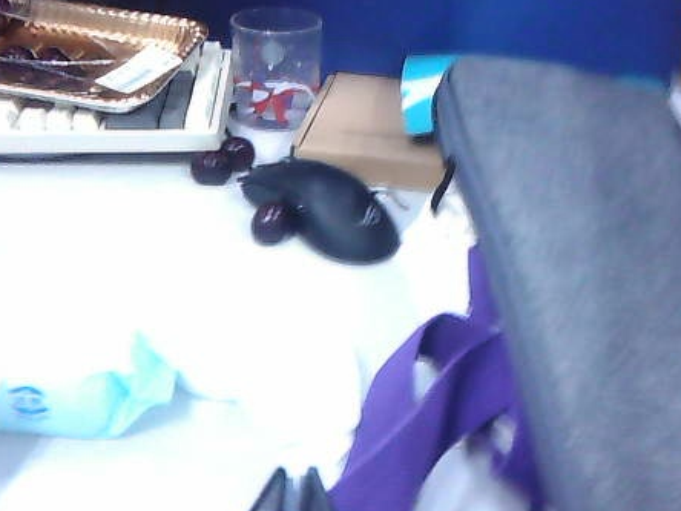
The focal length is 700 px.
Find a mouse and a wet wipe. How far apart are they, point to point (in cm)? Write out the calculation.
Mouse: at (328, 214), depth ≈ 44.3 cm
Wet wipe: at (272, 375), depth ≈ 34.5 cm
Gap in the image plane ≈ 8.2 cm
Depth gap = 44.3 - 34.5 = 9.8 cm
Distance = sqrt(gap in the image plane^2 + depth gap^2) = sqrt(8.2^2 + 9.8^2) = 12.8 cm
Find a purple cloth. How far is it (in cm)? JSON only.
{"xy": [428, 410], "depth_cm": 26.6}
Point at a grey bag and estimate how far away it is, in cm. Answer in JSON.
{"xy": [597, 300], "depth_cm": 28.1}
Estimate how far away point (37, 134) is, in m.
0.506
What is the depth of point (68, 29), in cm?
59.1
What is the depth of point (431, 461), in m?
0.269
